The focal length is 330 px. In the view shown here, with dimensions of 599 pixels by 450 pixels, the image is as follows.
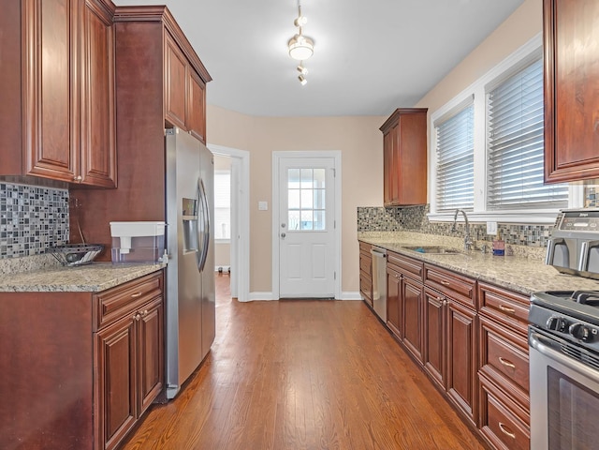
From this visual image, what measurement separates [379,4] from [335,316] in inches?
122

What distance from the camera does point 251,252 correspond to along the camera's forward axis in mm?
4738

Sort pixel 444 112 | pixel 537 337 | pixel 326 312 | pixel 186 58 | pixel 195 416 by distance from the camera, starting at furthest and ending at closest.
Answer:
pixel 326 312
pixel 444 112
pixel 186 58
pixel 195 416
pixel 537 337

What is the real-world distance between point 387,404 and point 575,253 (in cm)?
135

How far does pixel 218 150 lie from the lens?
440 cm

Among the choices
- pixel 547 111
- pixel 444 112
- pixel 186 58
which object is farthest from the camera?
pixel 444 112

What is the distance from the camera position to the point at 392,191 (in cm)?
425

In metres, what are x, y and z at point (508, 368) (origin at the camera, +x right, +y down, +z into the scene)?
(0.93, 0.64, 1.49)

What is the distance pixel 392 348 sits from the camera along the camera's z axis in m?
3.02

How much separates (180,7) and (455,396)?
10.0ft

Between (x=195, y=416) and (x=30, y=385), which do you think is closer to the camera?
(x=30, y=385)

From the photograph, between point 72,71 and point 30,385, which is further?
point 72,71

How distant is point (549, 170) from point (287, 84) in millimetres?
2740

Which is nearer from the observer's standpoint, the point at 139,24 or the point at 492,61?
the point at 139,24

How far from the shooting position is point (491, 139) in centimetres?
273

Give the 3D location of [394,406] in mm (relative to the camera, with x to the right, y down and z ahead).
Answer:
(593, 1131, 2090)

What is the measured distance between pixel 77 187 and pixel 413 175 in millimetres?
3347

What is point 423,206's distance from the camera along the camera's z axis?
163 inches

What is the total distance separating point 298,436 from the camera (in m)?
1.80

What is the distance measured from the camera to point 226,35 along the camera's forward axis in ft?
8.73

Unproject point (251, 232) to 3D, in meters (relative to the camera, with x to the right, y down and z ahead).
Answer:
(-0.68, 0.10, 4.73)

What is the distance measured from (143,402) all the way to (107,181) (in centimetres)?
131

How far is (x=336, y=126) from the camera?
4.80 metres
